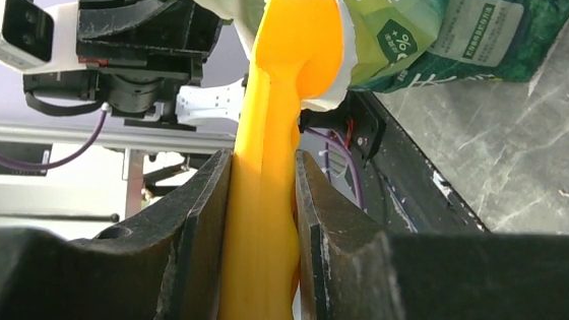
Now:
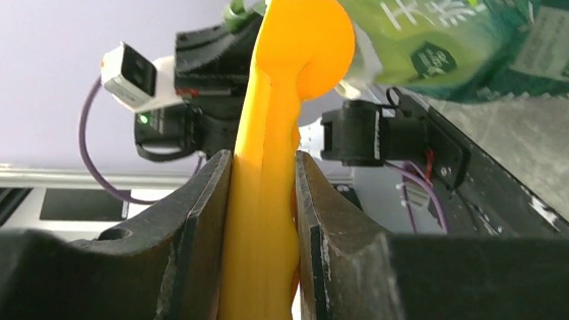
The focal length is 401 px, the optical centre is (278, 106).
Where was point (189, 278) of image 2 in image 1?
on the gripper
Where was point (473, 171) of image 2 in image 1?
[387, 142]
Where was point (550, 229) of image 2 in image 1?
[445, 202]
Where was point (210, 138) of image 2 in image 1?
[118, 94]
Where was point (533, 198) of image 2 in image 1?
[435, 172]
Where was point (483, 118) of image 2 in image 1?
[400, 91]
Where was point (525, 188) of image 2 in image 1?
[429, 162]
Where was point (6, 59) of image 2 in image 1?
out of view
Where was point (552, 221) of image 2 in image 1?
[447, 195]
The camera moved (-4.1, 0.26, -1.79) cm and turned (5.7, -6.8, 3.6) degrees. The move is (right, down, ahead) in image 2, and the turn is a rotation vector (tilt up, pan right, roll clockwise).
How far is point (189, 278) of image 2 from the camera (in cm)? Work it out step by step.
Match in image 1: it moves with the camera, so can't triangulate
Depth by eye ≈ 7.2 cm
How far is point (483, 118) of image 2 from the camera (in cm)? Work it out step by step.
Match in image 1: (400, 91)
Lens distortion: small
With the camera's turn undone = (400, 91) rotated by (-5.7, 6.8, -3.6) degrees = (454, 122)
Shift in x = 454 - 483 = -29 px
Pixels from centre = 454 - 278 = 176 px
Depth = (focal length × move right - pixels from centre × move ahead) / shift = (401 × (-4.1) - 176 × (-1.79)) / (-29) = (-1644.1 - (-315.04)) / (-29) = -1329.06 / (-29) = 45.8 cm
